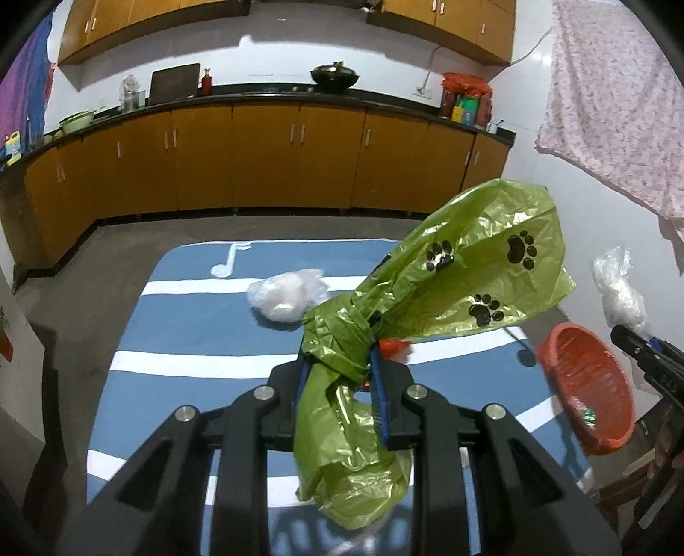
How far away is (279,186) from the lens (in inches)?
57.65

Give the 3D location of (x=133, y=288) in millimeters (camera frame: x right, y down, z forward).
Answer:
(-969, 38, 948)

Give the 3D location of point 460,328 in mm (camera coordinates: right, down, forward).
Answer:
(51, 21, 104)

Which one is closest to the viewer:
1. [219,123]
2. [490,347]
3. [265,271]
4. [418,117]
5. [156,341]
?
[156,341]

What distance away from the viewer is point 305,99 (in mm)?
1159

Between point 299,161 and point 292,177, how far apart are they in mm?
111

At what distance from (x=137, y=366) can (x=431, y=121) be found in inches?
68.25

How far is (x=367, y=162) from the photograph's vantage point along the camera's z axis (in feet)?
4.80

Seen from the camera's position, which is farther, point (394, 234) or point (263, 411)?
point (394, 234)

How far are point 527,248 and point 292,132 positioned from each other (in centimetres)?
146.4

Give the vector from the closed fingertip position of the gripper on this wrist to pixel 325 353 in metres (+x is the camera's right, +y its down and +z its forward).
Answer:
(-0.005, -0.008, -0.037)

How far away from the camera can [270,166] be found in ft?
4.51

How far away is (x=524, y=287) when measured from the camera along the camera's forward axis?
9.6 centimetres

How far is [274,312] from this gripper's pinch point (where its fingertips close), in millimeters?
169

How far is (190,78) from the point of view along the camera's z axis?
1.21 meters

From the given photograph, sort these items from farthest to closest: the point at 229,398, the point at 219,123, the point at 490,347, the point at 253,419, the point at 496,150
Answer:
the point at 496,150 > the point at 219,123 > the point at 490,347 > the point at 229,398 > the point at 253,419

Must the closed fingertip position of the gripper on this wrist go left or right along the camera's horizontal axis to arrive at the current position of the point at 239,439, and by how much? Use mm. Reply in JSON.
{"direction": "left", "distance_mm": 26}

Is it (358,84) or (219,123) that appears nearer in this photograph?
(219,123)

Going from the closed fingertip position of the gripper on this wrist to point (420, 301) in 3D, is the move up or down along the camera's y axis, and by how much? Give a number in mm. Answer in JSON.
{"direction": "up", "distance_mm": 26}

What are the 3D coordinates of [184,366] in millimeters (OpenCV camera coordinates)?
(-165, 91, 231)

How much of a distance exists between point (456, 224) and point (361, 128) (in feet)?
4.88

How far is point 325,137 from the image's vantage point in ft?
4.35

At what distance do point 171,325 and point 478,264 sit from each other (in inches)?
12.53

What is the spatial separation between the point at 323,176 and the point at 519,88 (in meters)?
1.67

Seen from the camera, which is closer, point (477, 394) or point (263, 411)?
point (263, 411)

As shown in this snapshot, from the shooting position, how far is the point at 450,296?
10.6 centimetres

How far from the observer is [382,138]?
1.38 meters
